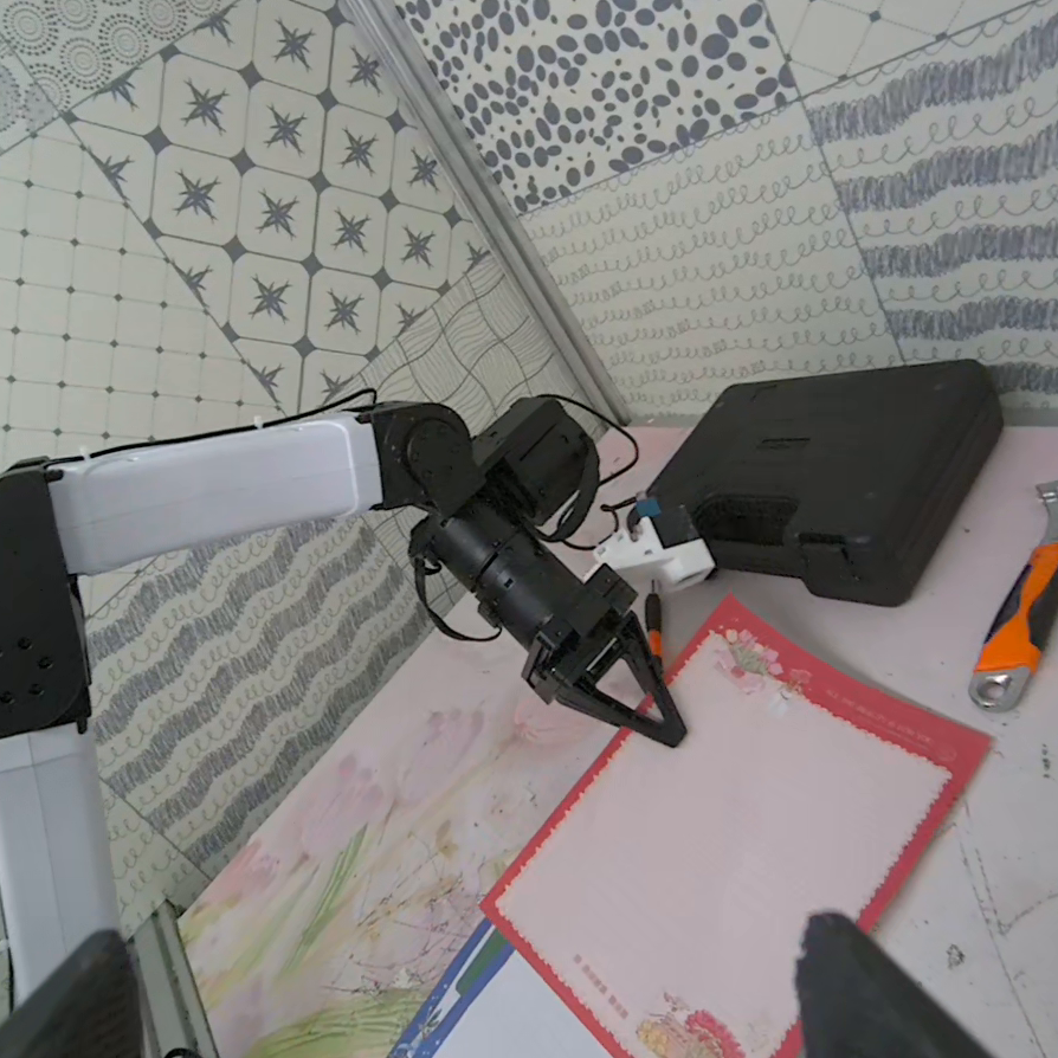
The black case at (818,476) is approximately 8.9 inches in width.
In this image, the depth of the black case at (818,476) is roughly 22.8 inches.
